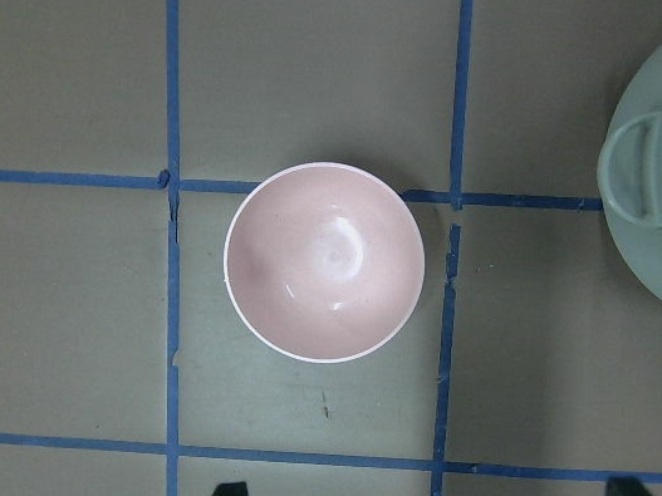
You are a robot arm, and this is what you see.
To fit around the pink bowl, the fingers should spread 0.146 m.
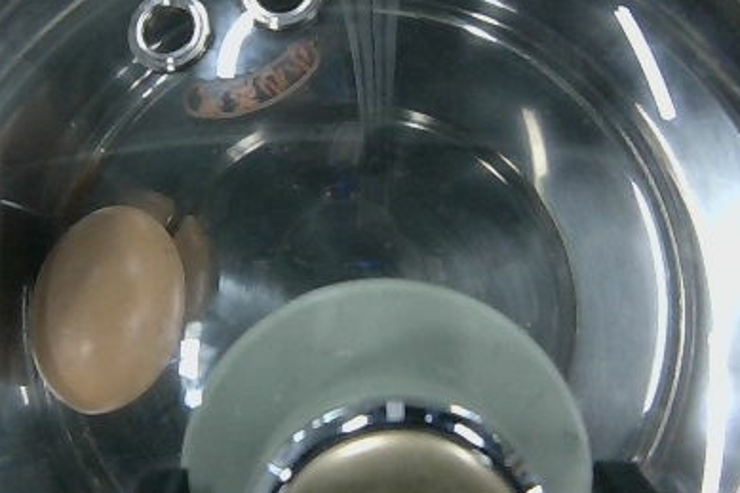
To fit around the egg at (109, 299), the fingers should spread 0.041 m.
